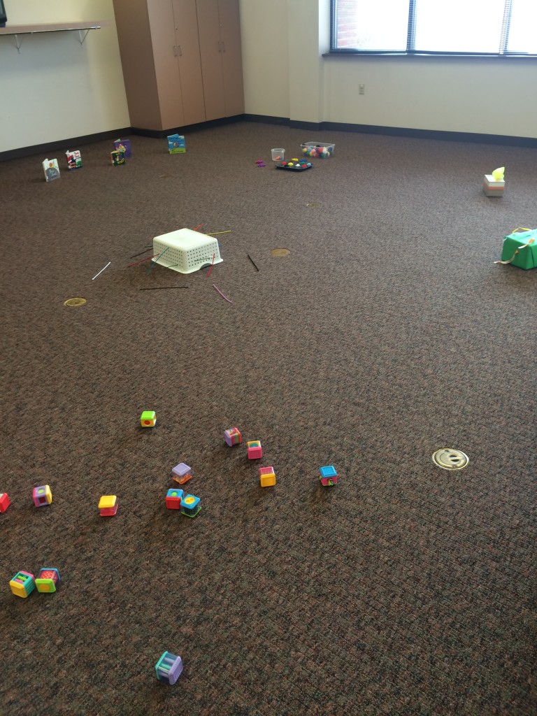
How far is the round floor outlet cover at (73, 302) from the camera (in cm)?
302.3
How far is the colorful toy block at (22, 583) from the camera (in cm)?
152.0
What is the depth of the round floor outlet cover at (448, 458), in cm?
190.9
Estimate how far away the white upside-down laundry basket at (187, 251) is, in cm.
331.8
